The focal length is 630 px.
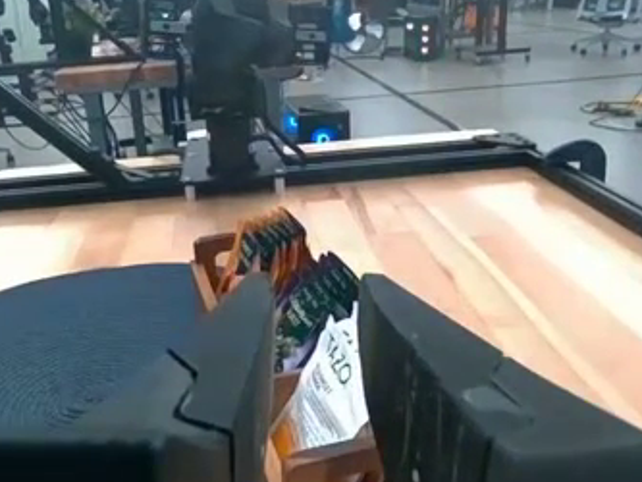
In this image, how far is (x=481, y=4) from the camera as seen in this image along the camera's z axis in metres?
4.86

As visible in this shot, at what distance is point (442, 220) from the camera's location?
25.48 inches

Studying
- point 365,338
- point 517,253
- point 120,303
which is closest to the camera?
point 365,338

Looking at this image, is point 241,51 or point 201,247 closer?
point 201,247

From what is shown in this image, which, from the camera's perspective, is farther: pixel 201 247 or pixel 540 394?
pixel 201 247

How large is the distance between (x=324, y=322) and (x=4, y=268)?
377mm

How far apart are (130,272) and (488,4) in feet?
16.15

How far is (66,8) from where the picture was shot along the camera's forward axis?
197.6 cm

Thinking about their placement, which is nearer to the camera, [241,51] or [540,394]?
[540,394]

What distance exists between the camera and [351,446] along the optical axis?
25.0 centimetres

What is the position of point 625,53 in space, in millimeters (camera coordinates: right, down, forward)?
(2261, -1410, 4814)

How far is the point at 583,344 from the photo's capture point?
43.7cm

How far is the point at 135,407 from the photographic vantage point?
2.42 inches

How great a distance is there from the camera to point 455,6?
4856mm

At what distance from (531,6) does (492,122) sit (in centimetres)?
168.6

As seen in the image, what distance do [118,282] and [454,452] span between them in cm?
49.9

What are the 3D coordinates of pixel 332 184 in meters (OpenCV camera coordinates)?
(0.012, -0.070, 0.760)

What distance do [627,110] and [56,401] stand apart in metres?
4.31

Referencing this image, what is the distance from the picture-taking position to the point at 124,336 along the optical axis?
1.484 feet

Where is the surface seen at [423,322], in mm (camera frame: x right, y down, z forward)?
(13, 11, 87)

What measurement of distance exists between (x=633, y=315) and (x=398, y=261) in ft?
0.60

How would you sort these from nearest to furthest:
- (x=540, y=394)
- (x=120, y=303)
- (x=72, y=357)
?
1. (x=540, y=394)
2. (x=72, y=357)
3. (x=120, y=303)

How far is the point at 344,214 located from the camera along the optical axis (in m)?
0.67
